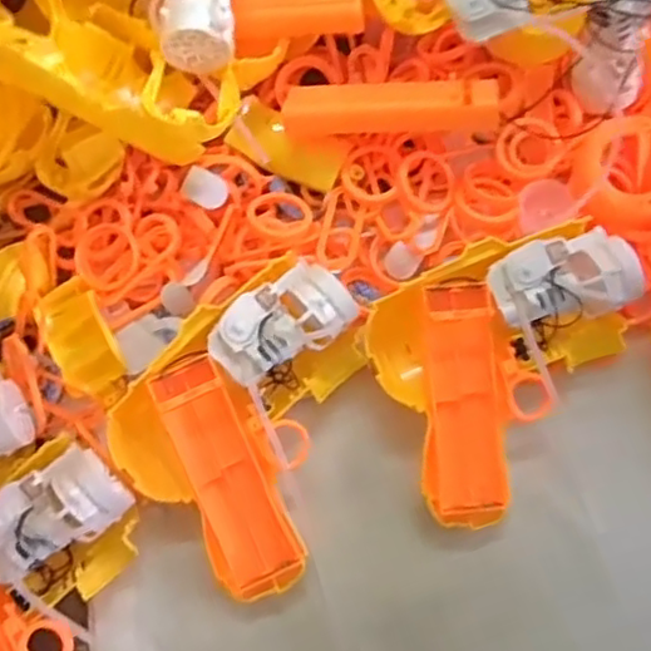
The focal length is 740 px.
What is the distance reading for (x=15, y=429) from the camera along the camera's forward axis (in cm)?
35.5

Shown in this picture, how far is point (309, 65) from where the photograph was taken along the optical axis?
412 millimetres

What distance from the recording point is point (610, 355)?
0.380m

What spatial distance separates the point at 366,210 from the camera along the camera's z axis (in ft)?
1.299

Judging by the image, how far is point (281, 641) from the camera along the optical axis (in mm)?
357

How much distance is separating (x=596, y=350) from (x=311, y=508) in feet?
0.548

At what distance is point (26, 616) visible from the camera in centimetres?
34.0

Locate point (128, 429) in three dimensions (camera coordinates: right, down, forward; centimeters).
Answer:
(-9.8, 5.2, 36.9)

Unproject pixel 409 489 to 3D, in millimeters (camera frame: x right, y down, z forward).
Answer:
(42, 82, 368)

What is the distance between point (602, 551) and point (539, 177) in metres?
0.194

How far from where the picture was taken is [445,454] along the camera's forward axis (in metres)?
0.356

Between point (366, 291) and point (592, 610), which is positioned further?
point (366, 291)

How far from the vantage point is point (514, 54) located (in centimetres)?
40.9

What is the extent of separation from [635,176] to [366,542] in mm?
234

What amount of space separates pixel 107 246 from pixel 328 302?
128mm

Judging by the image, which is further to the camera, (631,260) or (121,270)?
(121,270)

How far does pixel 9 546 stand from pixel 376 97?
277 mm

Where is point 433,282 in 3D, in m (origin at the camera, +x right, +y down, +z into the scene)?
(0.053, -0.021, 0.359)

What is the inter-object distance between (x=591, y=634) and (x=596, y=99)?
10.65 inches

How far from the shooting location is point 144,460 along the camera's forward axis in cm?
36.8
